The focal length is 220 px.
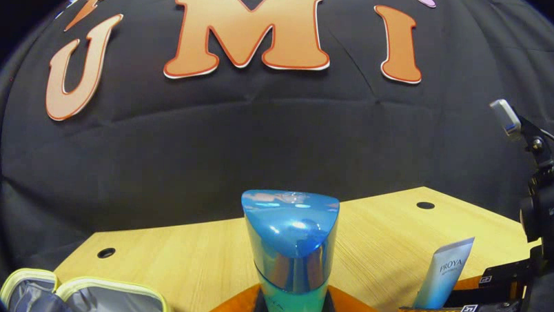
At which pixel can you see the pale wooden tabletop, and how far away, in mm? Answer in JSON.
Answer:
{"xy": [187, 262], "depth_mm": 359}

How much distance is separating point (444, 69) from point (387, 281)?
786 mm

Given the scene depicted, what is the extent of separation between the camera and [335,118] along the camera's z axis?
544 millimetres

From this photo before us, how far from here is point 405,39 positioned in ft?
1.682

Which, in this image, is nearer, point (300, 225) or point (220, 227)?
point (300, 225)

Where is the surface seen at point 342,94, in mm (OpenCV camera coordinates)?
(163, -185, 531)

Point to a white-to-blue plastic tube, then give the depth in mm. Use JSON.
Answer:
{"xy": [444, 273], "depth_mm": 129}

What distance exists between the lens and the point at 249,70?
1.554 feet

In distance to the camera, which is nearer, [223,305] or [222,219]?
[223,305]

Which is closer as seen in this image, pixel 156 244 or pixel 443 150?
pixel 156 244

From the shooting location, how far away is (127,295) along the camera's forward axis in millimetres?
179

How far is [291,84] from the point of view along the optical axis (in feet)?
1.641

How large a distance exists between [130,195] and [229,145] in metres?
0.315

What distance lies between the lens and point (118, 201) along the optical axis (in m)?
0.487

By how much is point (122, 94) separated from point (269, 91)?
1.186 ft

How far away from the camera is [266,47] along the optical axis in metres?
0.464

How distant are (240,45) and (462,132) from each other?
32.65 inches

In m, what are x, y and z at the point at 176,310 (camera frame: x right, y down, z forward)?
(-0.164, 0.252, 0.230)

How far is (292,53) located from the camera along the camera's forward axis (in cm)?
47.9
